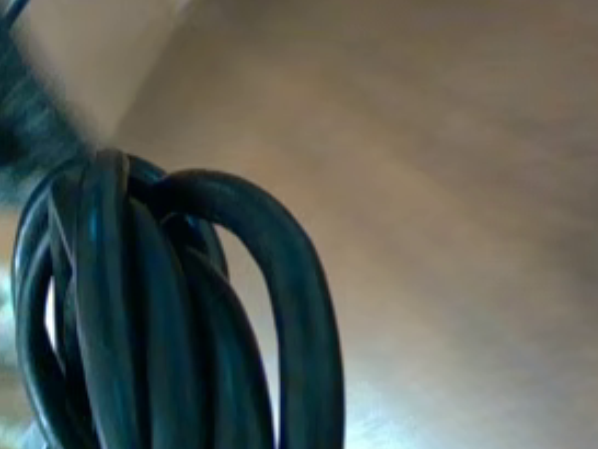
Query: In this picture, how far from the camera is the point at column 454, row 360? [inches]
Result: 11.8
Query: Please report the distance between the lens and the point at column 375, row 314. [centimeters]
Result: 35.1
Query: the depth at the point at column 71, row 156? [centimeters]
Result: 16.0
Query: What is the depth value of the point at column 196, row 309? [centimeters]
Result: 8.1
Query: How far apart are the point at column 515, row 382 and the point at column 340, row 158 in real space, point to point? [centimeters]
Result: 20.0
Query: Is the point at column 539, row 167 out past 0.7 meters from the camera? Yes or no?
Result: No.
